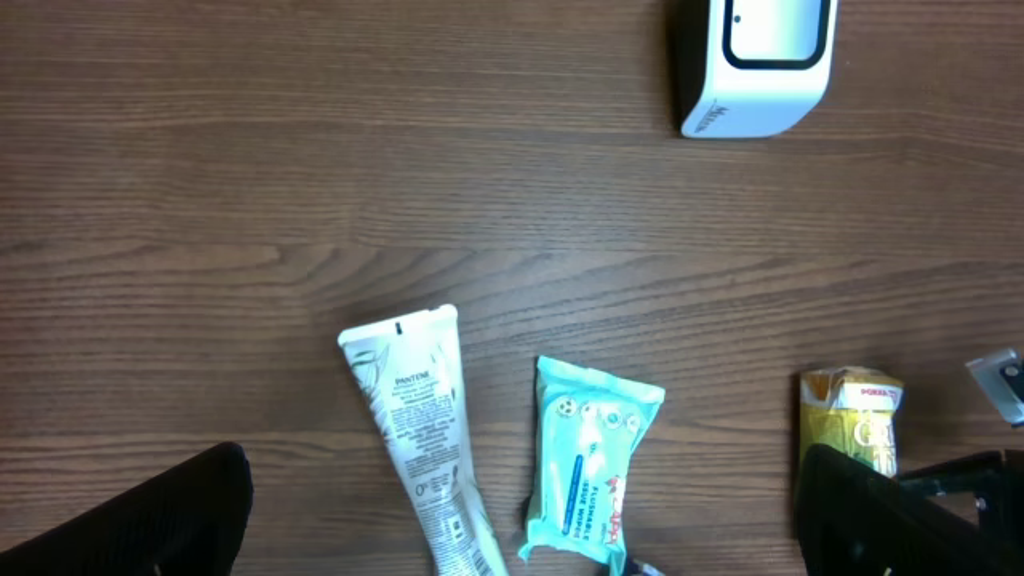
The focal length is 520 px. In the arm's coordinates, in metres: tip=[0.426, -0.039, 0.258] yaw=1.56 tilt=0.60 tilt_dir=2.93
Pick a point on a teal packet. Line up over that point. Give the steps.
Teal packet: at (599, 407)
Where the gripper would land: (459, 391)
Error right in the image ≈ 0.092 m
Error up in the image ≈ -0.010 m
Image right, in the arm's axes = (cos(yaw), sin(yaw)) = (cos(1.56), sin(1.56)) = (0.011, 1.000)
Image up, in the arm's axes = (-sin(yaw), cos(yaw)) = (-1.000, 0.011)
Move = error right × image right + error up × image up = 0.092 × (0.011, 1.000) + (-0.010) × (-1.000, 0.011) = (0.011, 0.092) m
New position = tip + move = (0.426, -0.039) + (0.011, 0.092) = (0.437, 0.053) m
Distance to move = √(0.011² + 0.092²) = 0.093 m
Lined up before moving (within 0.02 m)? 0.093 ≥ 0.02, so no
